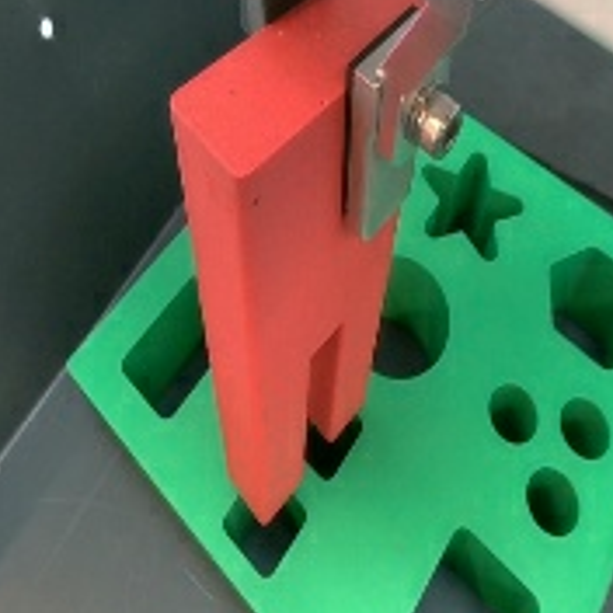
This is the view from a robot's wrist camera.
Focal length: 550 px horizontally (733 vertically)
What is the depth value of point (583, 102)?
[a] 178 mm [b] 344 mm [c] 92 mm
b
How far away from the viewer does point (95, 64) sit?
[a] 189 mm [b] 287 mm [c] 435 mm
b
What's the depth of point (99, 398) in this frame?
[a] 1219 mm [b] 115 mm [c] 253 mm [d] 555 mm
c
